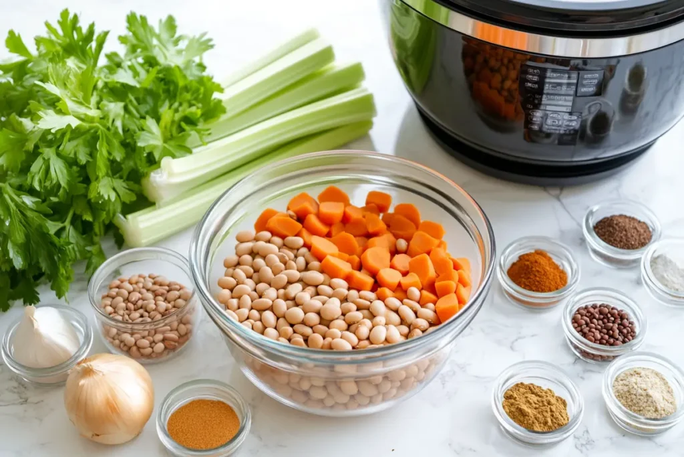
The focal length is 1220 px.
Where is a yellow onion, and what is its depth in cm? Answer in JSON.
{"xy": [109, 398], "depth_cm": 91.9}
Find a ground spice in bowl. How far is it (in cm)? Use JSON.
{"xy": [203, 424], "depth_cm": 94.2}
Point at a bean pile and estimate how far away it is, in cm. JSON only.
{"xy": [149, 311], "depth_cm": 100.4}
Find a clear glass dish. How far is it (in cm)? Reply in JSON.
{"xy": [342, 367], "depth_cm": 88.6}
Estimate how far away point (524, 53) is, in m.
0.958
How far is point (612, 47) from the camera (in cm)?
93.9
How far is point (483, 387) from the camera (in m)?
0.980
